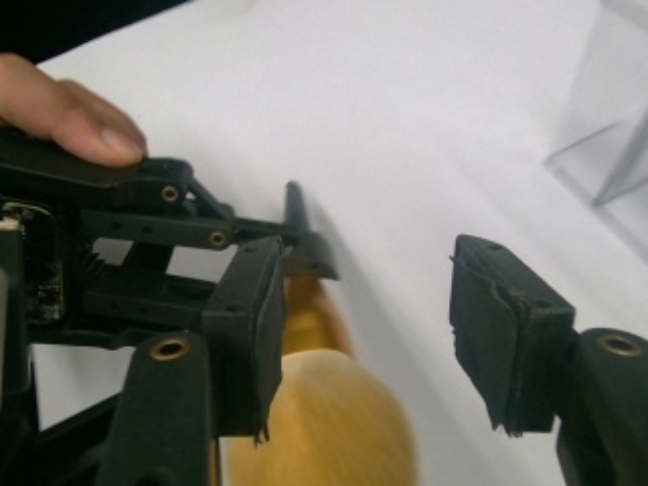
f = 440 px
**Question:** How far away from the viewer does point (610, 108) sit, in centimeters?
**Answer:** 20.2

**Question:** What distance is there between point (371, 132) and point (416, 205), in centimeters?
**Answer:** 6.8

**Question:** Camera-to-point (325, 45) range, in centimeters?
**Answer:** 35.7

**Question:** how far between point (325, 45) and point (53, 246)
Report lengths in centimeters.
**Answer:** 28.0

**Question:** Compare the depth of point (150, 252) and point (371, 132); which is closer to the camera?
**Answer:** point (150, 252)

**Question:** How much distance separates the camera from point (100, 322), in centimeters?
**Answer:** 17.2

